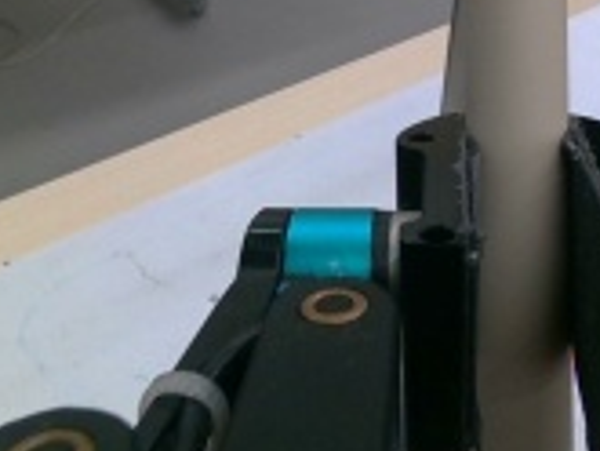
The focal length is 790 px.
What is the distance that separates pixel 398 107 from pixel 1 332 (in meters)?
0.300

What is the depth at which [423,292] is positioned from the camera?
0.078m

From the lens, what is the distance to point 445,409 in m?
0.081

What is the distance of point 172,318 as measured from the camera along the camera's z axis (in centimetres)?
45.7

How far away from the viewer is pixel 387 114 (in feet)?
1.911

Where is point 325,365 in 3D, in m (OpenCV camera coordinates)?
(0.002, 0.011, 0.064)

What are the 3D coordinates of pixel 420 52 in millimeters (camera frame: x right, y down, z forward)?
(100, -144, 641)

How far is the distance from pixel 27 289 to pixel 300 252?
41.7 cm

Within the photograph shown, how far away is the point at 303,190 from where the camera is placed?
1.725 feet

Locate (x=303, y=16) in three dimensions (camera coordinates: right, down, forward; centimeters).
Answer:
(1.3, -50.1, 187.5)

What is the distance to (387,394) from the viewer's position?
6.0 centimetres

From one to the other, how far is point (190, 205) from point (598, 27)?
40.0 centimetres

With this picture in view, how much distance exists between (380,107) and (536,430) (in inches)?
19.75

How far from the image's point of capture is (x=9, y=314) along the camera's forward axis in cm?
46.3

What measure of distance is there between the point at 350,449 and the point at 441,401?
2.8cm

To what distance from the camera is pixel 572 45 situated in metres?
0.647

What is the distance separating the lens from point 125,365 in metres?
0.437
